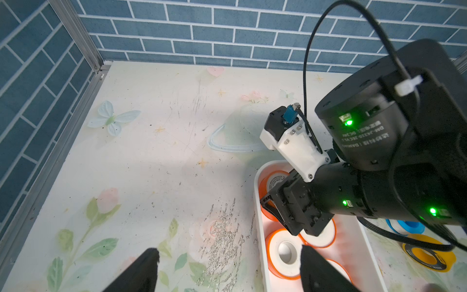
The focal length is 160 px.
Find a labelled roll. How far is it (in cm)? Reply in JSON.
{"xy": [321, 241], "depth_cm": 28.2}
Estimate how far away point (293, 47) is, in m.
0.523
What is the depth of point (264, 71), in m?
0.545
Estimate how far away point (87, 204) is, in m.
0.314
